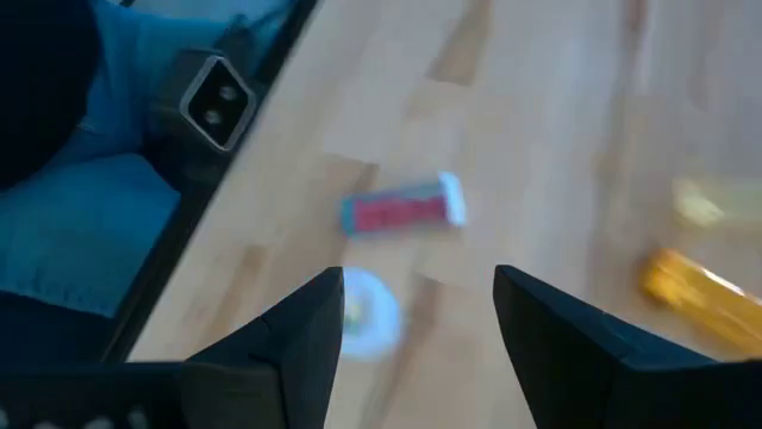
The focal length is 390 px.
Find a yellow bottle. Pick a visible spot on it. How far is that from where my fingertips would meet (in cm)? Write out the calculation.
Where the fingertips would meet: at (426, 280), depth ≈ 10.9 cm
Yellow bottle: at (684, 285), depth ≈ 17.8 cm
Forward = object depth - fingertip depth = 17.8 - 10.9 = 6.9 cm
Right of the fingertips ≈ 12.6 cm
Down from the fingertips ≈ 1.4 cm
Total distance = √(forward² + right² + down²) = √(6.9² + 12.6² + 1.4²) = 14.4 cm
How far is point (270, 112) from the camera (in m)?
0.259
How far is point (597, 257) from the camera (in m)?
0.198
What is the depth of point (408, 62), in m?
0.261
